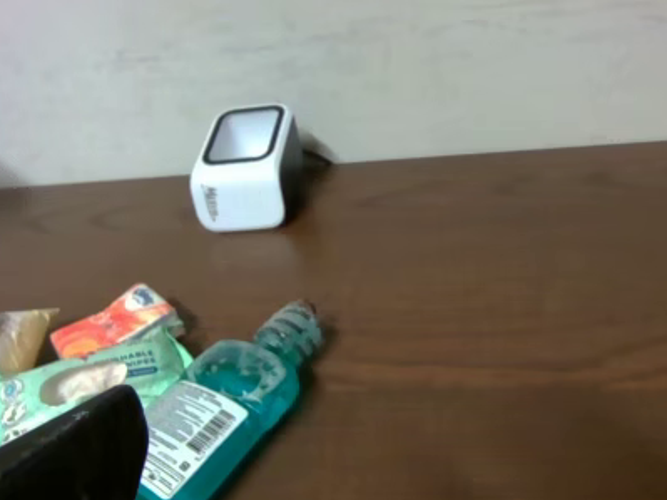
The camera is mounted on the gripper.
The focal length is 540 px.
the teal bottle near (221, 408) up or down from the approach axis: Down.
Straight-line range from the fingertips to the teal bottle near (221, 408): 21cm.
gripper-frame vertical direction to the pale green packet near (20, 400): Down.
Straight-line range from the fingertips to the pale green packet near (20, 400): 30cm.
